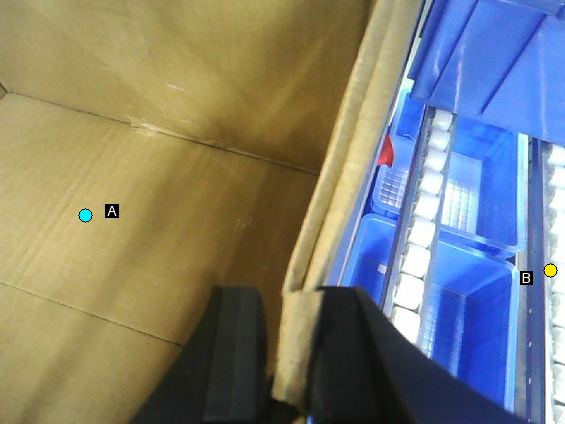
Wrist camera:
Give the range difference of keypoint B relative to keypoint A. 16.7 cm
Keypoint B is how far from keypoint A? 48.6 cm
